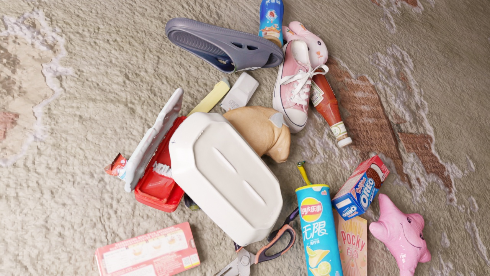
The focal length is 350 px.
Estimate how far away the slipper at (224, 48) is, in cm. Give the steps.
Opposite edges: (165, 33), (282, 61)
Real span across the line of sight ≈ 26.4 cm
Span in pixels = sqrt((282 - 165)^2 + (61 - 33)^2) = 120 px
Depth = focal length * real span / span in pixels = 350 * 26.4 / 120 = 77.0 cm
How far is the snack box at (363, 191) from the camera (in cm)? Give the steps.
Opposite edges: (382, 161), (340, 215)
Real span across the line of sight ≈ 15.8 cm
Span in pixels = sqrt((382 - 340)^2 + (215 - 161)^2) = 68 px
Depth = focal length * real span / span in pixels = 350 * 15.8 / 68 = 81.3 cm
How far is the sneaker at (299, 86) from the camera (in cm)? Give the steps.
Opposite edges: (299, 39), (291, 132)
Real span across the line of sight ≈ 22.2 cm
Span in pixels = sqrt((299 - 291)^2 + (132 - 39)^2) = 93 px
Depth = focal length * real span / span in pixels = 350 * 22.2 / 93 = 83.5 cm
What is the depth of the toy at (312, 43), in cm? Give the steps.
Opposite edges: (288, 24), (326, 62)
Real span across the line of sight ≈ 14.4 cm
Span in pixels = sqrt((326 - 288)^2 + (62 - 24)^2) = 54 px
Depth = focal length * real span / span in pixels = 350 * 14.4 / 54 = 93.3 cm
